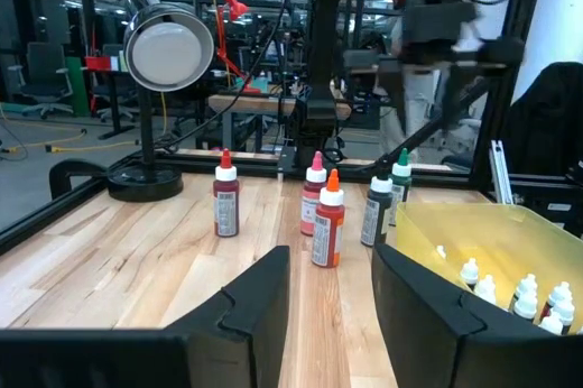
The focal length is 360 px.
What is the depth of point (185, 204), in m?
0.60
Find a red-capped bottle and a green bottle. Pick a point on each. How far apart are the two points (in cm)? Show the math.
Red-capped bottle: pixel (227, 183), depth: about 48.0 cm
Green bottle: pixel (401, 178), depth: about 54.8 cm
Difference across the image: about 25.0 cm
Depth difference = 54.8 - 48.0 = 6.8 cm
Straight-line distance = sqrt(difference across the image^2 + depth difference^2) = sqrt(25.0^2 + 6.8^2) = 25.9 cm
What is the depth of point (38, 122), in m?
4.00
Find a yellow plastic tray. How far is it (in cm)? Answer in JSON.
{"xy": [518, 246], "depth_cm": 49.8}
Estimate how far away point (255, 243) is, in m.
0.49
